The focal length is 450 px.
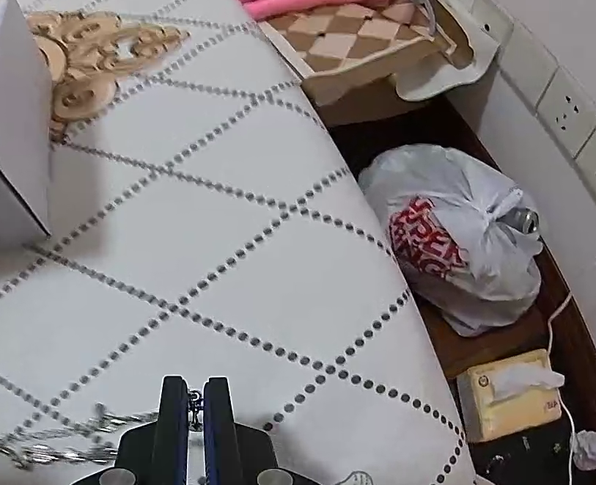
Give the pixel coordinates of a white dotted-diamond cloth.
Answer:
(197, 232)

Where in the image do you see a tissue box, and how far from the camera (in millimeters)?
(516, 389), 496 millimeters

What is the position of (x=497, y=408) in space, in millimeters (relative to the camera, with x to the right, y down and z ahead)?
(255, 192, 494)

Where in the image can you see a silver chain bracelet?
[66, 440]

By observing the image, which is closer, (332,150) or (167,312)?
(167,312)

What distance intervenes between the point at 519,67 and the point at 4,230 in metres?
0.638

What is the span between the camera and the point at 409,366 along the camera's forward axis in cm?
15.7

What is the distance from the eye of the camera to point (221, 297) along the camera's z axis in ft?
0.550

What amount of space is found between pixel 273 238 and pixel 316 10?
587mm

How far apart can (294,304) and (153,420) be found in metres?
0.066

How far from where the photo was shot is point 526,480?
498mm

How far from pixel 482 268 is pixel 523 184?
0.220m

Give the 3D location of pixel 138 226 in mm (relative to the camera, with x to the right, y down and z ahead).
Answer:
(-66, -7, 182)

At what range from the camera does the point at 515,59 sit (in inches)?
21.67

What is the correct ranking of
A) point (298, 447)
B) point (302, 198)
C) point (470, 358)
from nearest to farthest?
1. point (298, 447)
2. point (302, 198)
3. point (470, 358)

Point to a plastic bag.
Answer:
[461, 238]

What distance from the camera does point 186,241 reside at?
179 millimetres

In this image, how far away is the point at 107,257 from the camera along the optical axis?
17.4 cm

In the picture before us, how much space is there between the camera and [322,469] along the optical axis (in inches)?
5.44

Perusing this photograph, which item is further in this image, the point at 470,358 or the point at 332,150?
the point at 470,358

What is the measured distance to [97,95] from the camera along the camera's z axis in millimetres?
223
